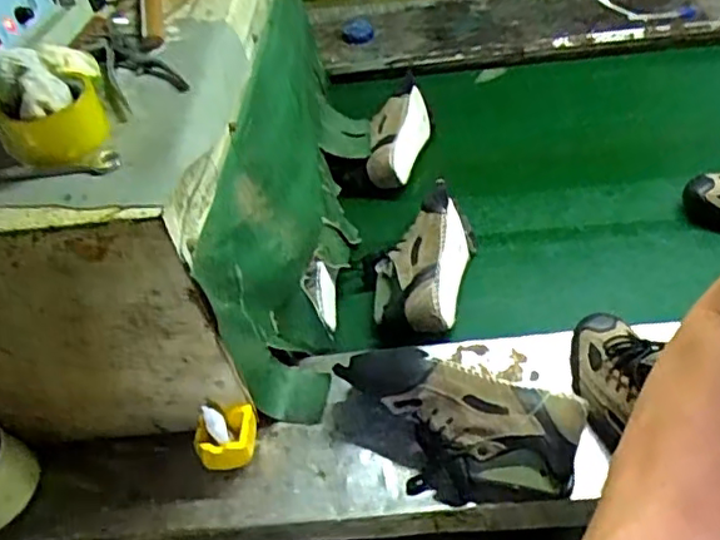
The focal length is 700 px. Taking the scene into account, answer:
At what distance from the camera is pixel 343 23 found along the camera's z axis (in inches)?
63.47

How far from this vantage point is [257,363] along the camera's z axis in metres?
0.88

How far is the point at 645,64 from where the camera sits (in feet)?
4.40

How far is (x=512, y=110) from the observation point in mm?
1312

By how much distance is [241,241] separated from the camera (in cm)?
81.8

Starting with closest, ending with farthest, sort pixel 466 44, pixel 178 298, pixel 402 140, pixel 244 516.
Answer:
1. pixel 178 298
2. pixel 244 516
3. pixel 402 140
4. pixel 466 44

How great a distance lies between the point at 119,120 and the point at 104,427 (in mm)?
369

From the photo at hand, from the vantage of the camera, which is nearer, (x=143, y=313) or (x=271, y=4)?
(x=143, y=313)

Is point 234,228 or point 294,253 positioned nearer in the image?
point 234,228

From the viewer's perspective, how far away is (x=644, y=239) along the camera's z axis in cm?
101.1

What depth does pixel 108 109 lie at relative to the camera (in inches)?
30.03

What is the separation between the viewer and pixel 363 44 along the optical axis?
58.92 inches

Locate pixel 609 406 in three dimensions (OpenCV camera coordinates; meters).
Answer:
(0.280, 0.153, 0.765)

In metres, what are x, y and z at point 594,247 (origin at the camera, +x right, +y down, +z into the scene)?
(0.348, -0.033, 1.014)

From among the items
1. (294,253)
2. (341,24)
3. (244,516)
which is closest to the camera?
(244,516)

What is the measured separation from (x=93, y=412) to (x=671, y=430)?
2.280 feet

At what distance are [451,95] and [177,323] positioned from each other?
31.95 inches

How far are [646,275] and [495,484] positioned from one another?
40.3 cm

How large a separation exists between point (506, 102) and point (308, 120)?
41.6 cm

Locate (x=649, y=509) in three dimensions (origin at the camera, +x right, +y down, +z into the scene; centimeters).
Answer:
(13.9, 11.5, 32.7)

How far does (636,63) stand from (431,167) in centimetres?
48.6

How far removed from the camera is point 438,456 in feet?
2.54

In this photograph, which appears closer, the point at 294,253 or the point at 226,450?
the point at 226,450
